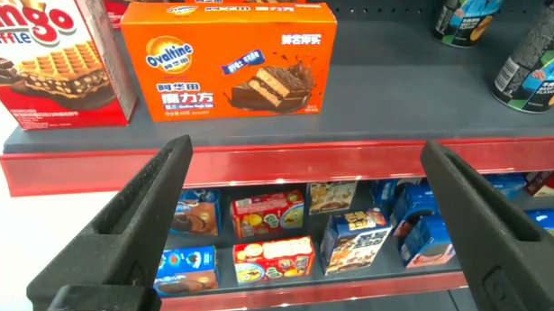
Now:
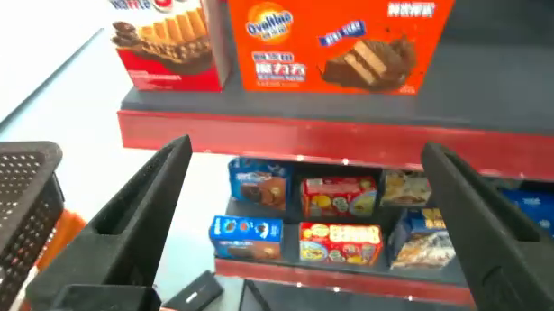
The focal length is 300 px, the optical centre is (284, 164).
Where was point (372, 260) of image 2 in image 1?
[307, 269]
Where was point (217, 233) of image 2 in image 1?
hidden
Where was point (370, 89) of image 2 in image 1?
[278, 111]
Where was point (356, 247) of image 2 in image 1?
[290, 260]
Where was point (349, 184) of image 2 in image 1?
[277, 200]
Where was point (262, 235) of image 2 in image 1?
[195, 265]
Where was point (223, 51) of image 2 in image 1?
[125, 83]
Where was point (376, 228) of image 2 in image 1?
[307, 238]
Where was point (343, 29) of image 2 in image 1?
[244, 58]
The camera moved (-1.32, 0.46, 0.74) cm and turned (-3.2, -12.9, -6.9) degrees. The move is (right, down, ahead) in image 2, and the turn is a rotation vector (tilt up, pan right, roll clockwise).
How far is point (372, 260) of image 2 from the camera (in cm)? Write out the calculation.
Match in image 1: (307, 269)
Lens distortion: small
With the camera's turn undone = (307, 269) rotated by (3.2, 12.9, 6.9) degrees = (364, 260)
Parallax in x = 364 − 372 = -8 px, too small to triangulate
Depth by eye ≈ 55.9 cm
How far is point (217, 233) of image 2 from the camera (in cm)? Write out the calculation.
Match in image 1: hidden, so can't triangulate
Depth by eye ≈ 55.0 cm
